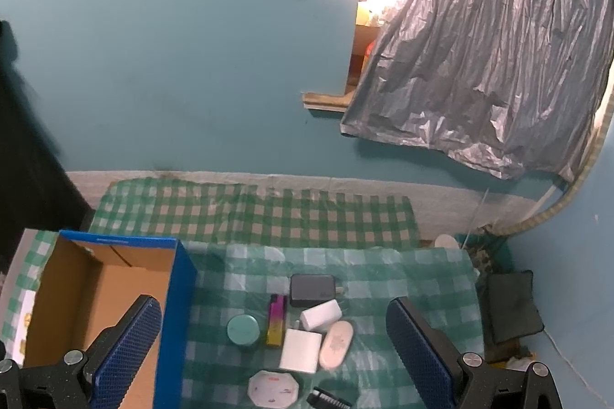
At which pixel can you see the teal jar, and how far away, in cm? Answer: column 243, row 330, 34.1 cm
